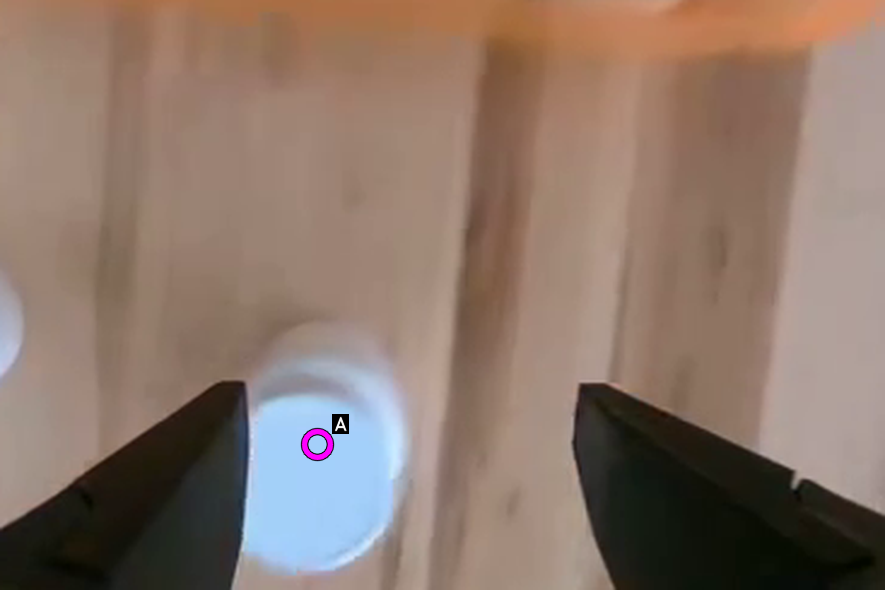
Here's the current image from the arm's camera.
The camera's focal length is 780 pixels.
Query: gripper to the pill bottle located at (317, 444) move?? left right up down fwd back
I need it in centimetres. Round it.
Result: left 2, then down 3, then forward 3
